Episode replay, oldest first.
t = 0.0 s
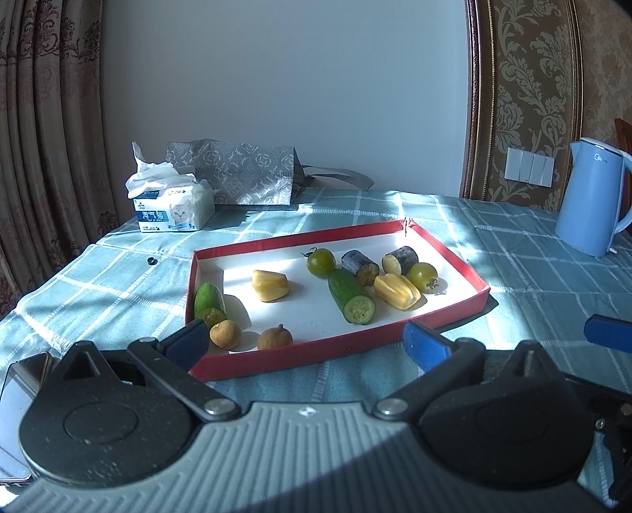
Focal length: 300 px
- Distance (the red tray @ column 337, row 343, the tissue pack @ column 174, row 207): 37.8 centimetres
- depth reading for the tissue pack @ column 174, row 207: 47.1 centimetres
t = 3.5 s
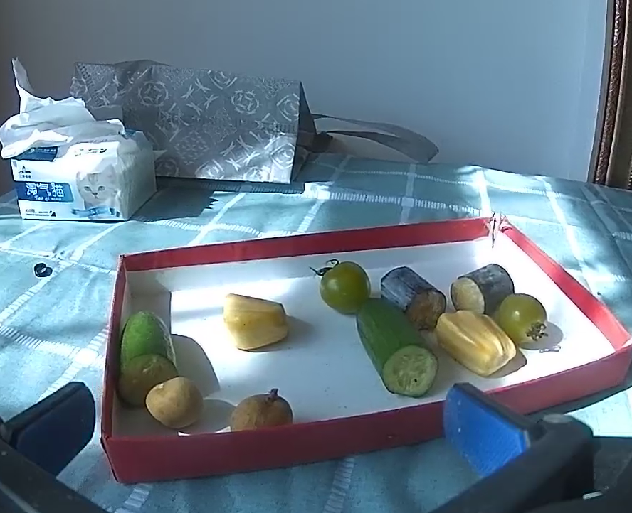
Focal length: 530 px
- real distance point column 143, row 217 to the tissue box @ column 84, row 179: 7.2 centimetres
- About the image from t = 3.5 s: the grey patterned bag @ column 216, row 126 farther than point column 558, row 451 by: 50.1 centimetres
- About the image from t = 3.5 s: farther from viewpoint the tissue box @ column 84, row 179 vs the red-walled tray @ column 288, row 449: the tissue box
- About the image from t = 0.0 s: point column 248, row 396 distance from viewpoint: 21.6 centimetres
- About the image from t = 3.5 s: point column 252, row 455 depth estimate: 23.7 centimetres
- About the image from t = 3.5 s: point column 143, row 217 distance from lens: 52.1 centimetres
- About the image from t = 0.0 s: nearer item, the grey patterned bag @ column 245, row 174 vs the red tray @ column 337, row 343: the red tray
